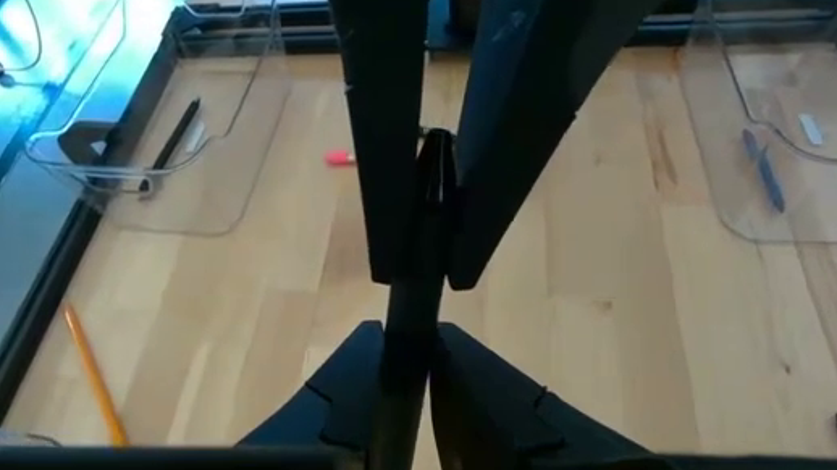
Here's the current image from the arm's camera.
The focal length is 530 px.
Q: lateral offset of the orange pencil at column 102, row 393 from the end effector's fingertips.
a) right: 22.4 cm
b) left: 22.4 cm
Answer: b
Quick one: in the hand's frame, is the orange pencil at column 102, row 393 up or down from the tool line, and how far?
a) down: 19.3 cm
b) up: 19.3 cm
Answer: a
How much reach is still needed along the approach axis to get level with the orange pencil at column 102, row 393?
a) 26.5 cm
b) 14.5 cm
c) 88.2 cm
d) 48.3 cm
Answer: a
